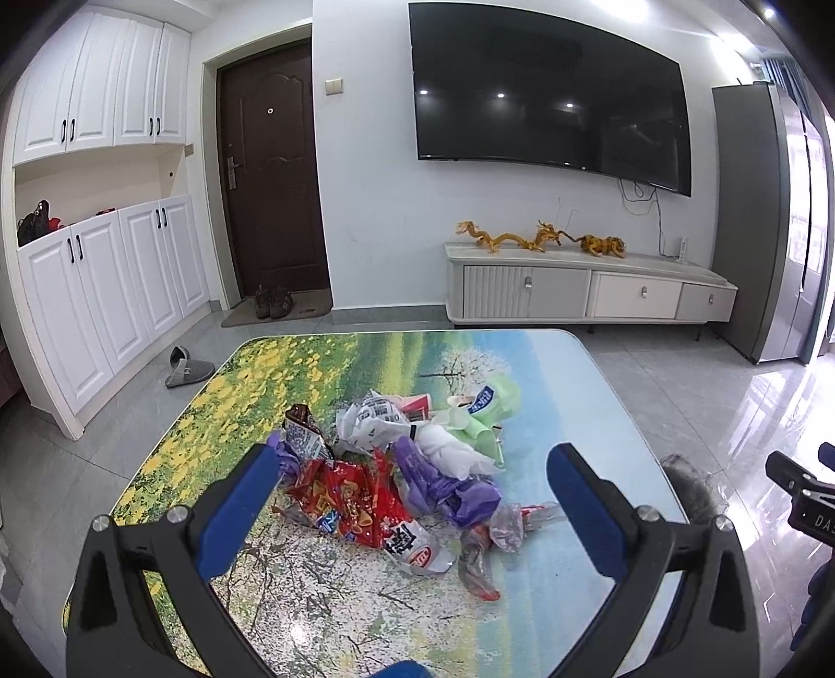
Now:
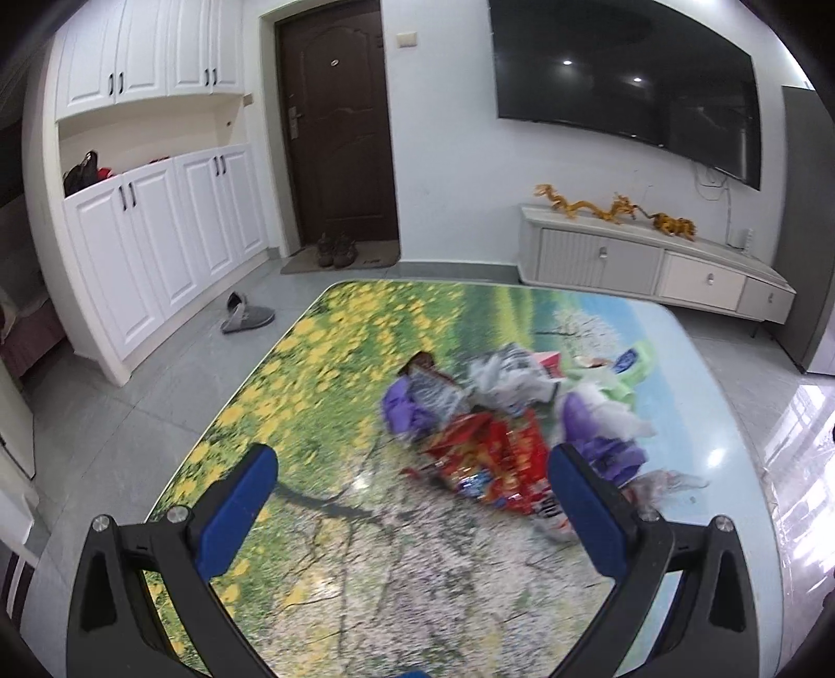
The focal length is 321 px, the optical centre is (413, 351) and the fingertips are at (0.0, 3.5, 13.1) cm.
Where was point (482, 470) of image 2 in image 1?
[332, 510]
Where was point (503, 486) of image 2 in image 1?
[353, 523]
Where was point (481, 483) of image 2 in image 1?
[333, 521]
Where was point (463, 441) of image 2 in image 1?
[312, 483]
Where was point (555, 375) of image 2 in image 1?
[421, 418]
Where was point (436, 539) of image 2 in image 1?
[300, 568]
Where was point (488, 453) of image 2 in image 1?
[330, 494]
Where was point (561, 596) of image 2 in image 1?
[414, 626]
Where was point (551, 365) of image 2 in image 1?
[420, 407]
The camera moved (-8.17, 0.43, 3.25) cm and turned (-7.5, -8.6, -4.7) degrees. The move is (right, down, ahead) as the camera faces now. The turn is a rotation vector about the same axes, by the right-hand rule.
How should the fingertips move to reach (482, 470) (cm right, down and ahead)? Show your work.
Same point in image 1: (332, 510)
Lens distortion: too large to triangulate
Depth by eye ≈ 20.6 cm
Right of the camera ≈ 4.8 cm
Down from the camera ≈ 8.2 cm
Offset = (right, down, depth) − fingertips = (4.8, 8.2, 20.6) − (0.0, 3.5, 13.1) = (4.8, 4.7, 7.5) cm
Would closing now pinch that exact spot? no
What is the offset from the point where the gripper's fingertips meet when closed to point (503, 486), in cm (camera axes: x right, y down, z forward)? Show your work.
Same point in image 1: (353, 523)
Lens distortion: too large to triangulate
Depth by eye ≈ 19.8 cm
Right of the camera ≈ 6.1 cm
Down from the camera ≈ 9.1 cm
Offset = (right, down, depth) − fingertips = (6.1, 9.1, 19.8) − (0.0, 3.5, 13.1) = (6.1, 5.6, 6.7) cm
Would closing now pinch that exact spot? no
